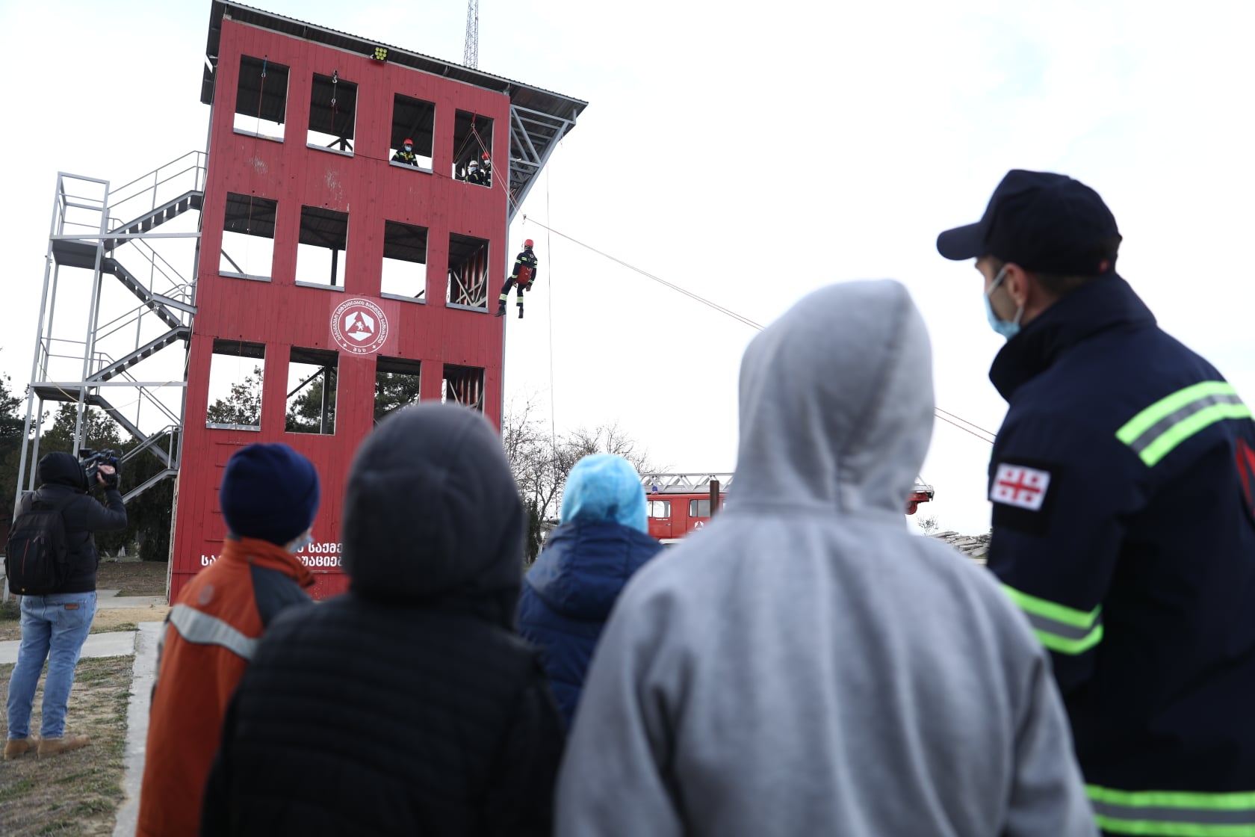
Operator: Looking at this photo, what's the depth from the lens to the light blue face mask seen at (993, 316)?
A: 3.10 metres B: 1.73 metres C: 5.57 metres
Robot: B: 1.73 metres
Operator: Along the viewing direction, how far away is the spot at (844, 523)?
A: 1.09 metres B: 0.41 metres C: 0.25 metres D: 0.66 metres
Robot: A: 1.09 metres
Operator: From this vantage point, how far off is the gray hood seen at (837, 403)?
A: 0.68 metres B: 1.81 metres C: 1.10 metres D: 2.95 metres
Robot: C: 1.10 metres
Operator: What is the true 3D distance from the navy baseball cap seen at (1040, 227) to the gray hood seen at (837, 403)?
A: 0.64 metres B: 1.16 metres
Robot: A: 0.64 metres
